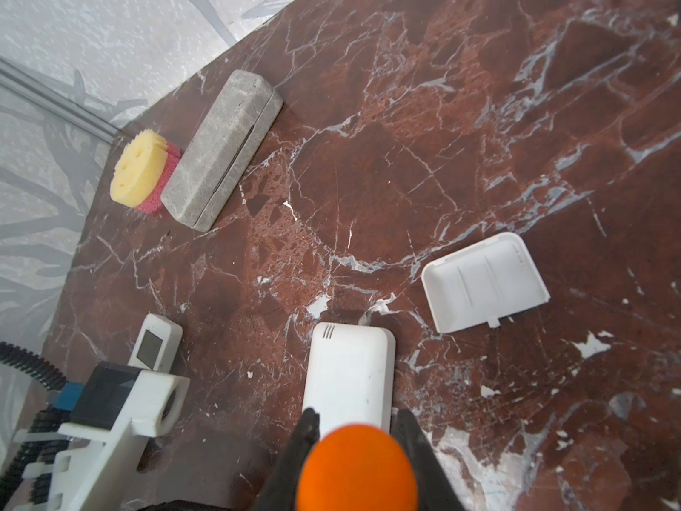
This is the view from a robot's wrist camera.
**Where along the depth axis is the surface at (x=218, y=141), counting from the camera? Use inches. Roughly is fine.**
12in

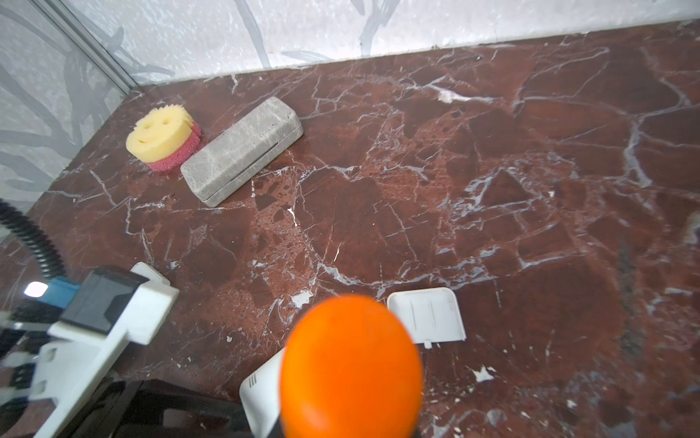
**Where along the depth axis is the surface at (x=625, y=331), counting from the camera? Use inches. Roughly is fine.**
7in

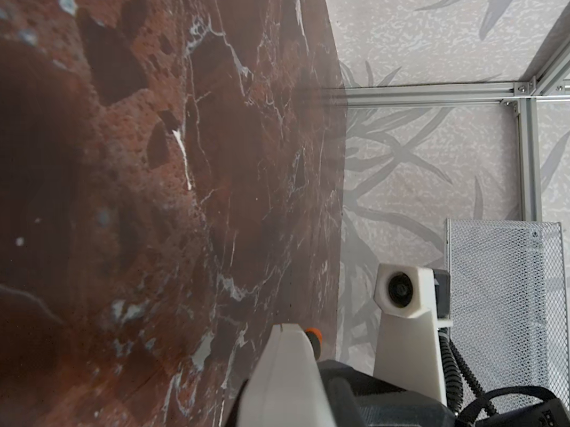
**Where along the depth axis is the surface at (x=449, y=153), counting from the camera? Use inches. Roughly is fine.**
30in

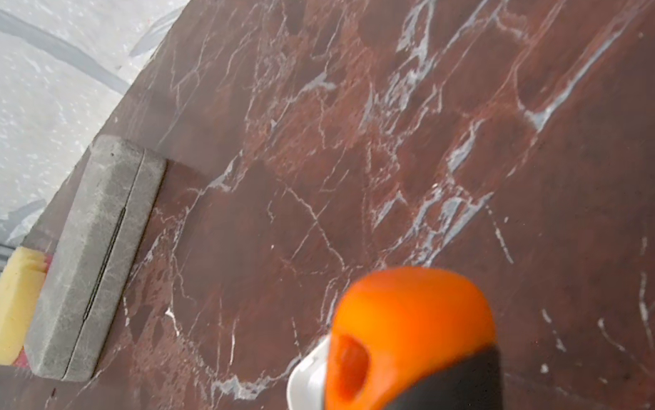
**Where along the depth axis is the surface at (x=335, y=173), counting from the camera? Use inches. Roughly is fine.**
8in

